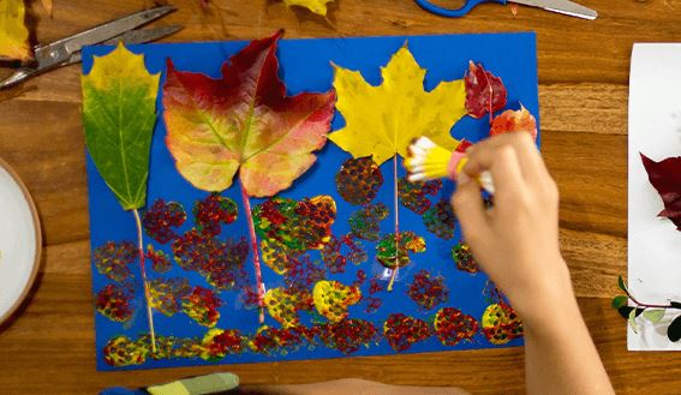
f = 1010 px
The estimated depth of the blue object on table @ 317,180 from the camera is 658 mm.
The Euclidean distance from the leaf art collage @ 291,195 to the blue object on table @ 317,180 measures 20 mm.
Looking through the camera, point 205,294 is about 659 mm away.
